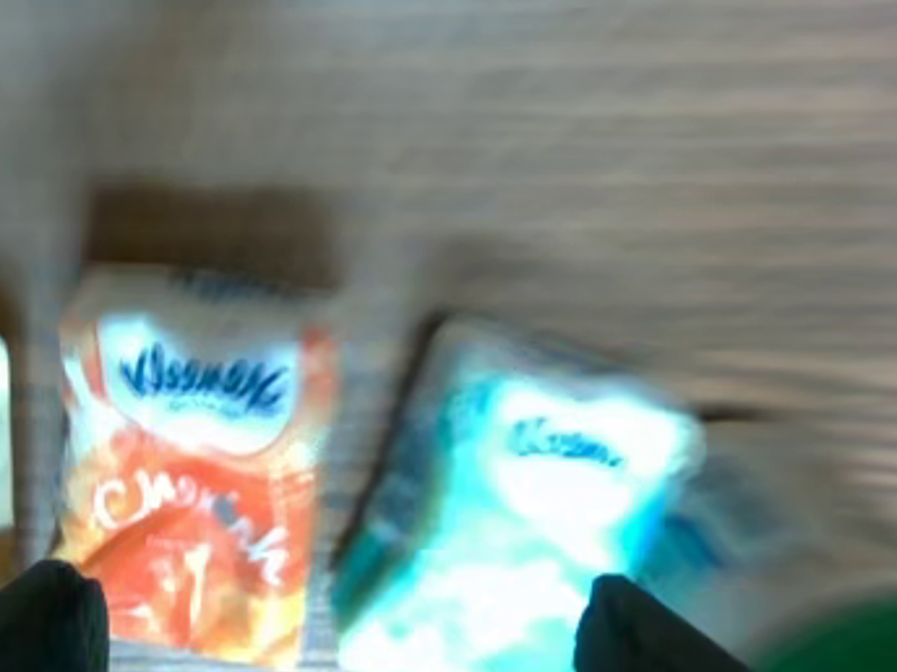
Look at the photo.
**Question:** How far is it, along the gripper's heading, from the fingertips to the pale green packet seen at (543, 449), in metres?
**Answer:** Looks like 0.058 metres.

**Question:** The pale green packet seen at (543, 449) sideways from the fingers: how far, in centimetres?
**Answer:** 3.9 centimetres right.

